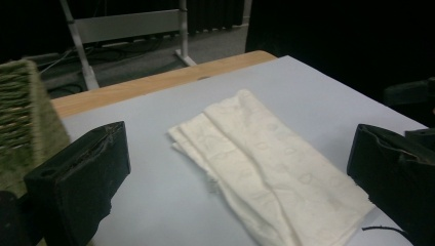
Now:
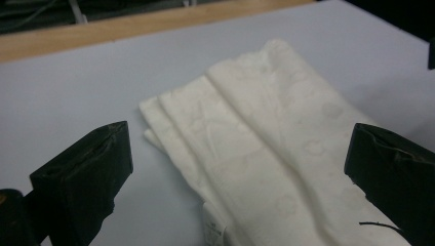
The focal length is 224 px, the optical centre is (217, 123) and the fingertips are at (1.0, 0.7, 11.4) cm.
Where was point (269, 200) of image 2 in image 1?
[238, 170]
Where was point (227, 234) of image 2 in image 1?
[219, 185]
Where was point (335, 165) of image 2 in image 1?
[273, 153]
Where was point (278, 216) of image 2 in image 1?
[243, 177]
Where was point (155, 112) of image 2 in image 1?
[177, 133]
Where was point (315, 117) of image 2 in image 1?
[262, 131]
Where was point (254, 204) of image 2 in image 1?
[231, 172]
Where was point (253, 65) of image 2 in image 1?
[230, 105]
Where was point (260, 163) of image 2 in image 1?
[234, 155]
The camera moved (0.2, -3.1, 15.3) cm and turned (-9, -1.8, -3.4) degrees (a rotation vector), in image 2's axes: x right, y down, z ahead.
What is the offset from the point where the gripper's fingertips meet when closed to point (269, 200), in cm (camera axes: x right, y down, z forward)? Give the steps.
Match in image 1: (238, 170)
Lens distortion: small
With the camera's turn undone = (238, 170) rotated by (9, 1.8, 3.4) degrees = (243, 136)
Parallax in y = 136 - 200 = -64 px
Pixels from centre = 136 - 123 = 13 px
Depth = (focal length * move down - pixels from centre * move ahead) / parallax = (224 * (-3.1) - 13 * 15.3) / (-64) = (-694.4 - 198.9) / (-64) = -893.3 / (-64) = 14.0 cm
Right of the camera = (x - centre x) * depth / focal length = (269 - 217) * 14.0 / 224 = 3.2 cm
Down from the camera = (y - centre y) * depth / focal length = (200 - 123) * 14.0 / 224 = 4.8 cm
Offset = (right, down, depth) - fingertips = (3.2, 4.8, 14.0) - (1.0, 0.7, 11.4) = (2.2, 4.1, 2.6) cm
Would closing now pinch that exact spot? no
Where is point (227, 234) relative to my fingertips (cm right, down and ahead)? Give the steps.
Match in image 1: (219, 185)
Lens distortion: small
With the camera's turn undone = (219, 185) rotated by (9, 1.8, 3.4) degrees = (223, 149)
Parallax in y = 149 - 234 = -85 px
Pixels from centre = 149 - 123 = 26 px
Depth = (focal length * move down - pixels from centre * move ahead) / parallax = (224 * (-3.1) - 26 * 15.3) / (-85) = (-694.4 - 397.8) / (-85) = -1092.2 / (-85) = 12.8 cm
Right of the camera = (x - centre x) * depth / focal length = (227 - 217) * 12.8 / 224 = 0.6 cm
Down from the camera = (y - centre y) * depth / focal length = (234 - 123) * 12.8 / 224 = 6.3 cm
Offset = (right, down, depth) - fingertips = (0.6, 6.3, 12.8) - (1.0, 0.7, 11.4) = (-0.4, 5.6, 1.4) cm
Would closing now pinch that exact spot? no
